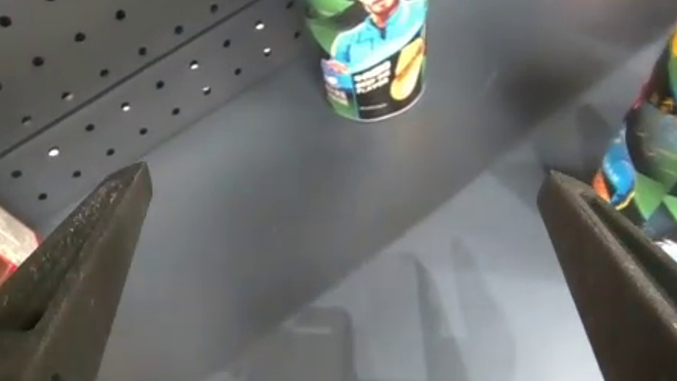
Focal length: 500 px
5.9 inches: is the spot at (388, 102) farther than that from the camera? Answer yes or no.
yes
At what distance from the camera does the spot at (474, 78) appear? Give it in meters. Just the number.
0.341
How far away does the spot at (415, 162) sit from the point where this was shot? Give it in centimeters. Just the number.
30.7
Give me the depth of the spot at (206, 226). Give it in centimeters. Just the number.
30.3
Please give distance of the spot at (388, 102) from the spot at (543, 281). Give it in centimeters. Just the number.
13.6
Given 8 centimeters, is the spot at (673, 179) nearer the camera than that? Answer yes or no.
no
